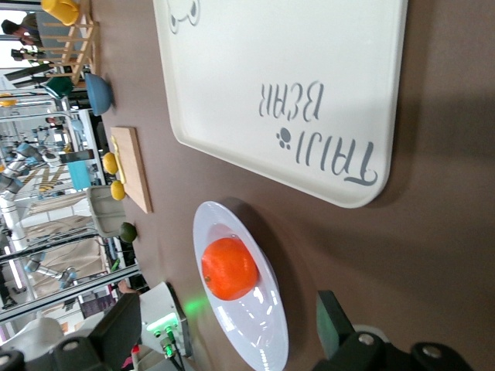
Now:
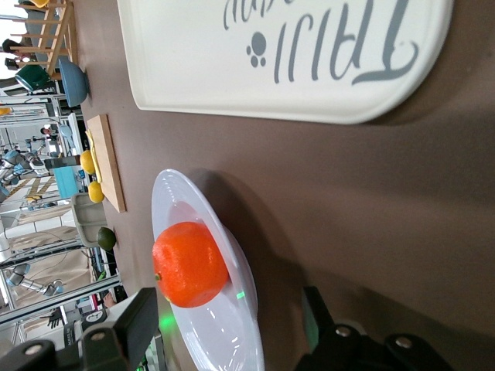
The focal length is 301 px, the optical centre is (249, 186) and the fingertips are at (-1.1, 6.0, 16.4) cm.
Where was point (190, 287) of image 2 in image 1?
[232, 287]
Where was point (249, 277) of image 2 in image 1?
[275, 280]
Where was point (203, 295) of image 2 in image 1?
[239, 292]
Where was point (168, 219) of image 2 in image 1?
[208, 234]
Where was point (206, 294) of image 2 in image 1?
[242, 291]
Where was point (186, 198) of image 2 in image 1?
[226, 222]
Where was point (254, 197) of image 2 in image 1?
[278, 226]
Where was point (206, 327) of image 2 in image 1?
[240, 314]
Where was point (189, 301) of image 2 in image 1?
[230, 296]
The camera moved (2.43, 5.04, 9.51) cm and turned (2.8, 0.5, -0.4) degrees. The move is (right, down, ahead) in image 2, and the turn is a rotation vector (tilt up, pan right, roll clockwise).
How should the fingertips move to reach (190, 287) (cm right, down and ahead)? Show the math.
Match in image 1: (232, 287)
Lens distortion: small
Without the rotation = (232, 287) rotated by (-2.8, -0.5, 0.4) degrees = (228, 304)
Shift in x = 228 - 190 = 38 px
Pixels from centre = 228 - 249 = -21 px
Depth = (focal length · move right - pixels from centre · move ahead) / shift = (301 · 2.43 - (-21) · 9.51) / 38 = (731.43 - (-199.71)) / 38 = 931.14 / 38 = 24.5 cm
Right of the camera = (x - centre x) · depth / focal length = (190 - 249) · 24.5 / 301 = -4.8 cm
Down from the camera = (y - centre y) · depth / focal length = (287 - 186) · 24.5 / 301 = 8.2 cm
From the fingertips = (right, down, depth) - fingertips = (-4.8, 8.2, 24.5) - (-1.1, 6.0, 16.4) = (-3.7, 2.2, 8.1) cm
Between the fingers? no
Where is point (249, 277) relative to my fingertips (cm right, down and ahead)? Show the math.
Match in image 1: (275, 280)
Lens distortion: small
Without the rotation = (275, 280) rotated by (-2.8, -0.5, 0.4) degrees = (272, 297)
Shift in x = 272 - 249 = 23 px
Pixels from centre = 272 - 249 = 23 px
Depth = (focal length · move right - pixels from centre · move ahead) / shift = (301 · 2.43 - 23 · 9.51) / 23 = (731.43 - 218.73) / 23 = 512.7 / 23 = 22.3 cm
Right of the camera = (x - centre x) · depth / focal length = (249 - 249) · 22.3 / 301 = 0.0 cm
Down from the camera = (y - centre y) · depth / focal length = (277 - 186) · 22.3 / 301 = 6.7 cm
From the fingertips = (right, down, depth) - fingertips = (0.0, 6.7, 22.3) - (-1.1, 6.0, 16.4) = (1.1, 0.7, 5.9) cm
Between the fingers? no
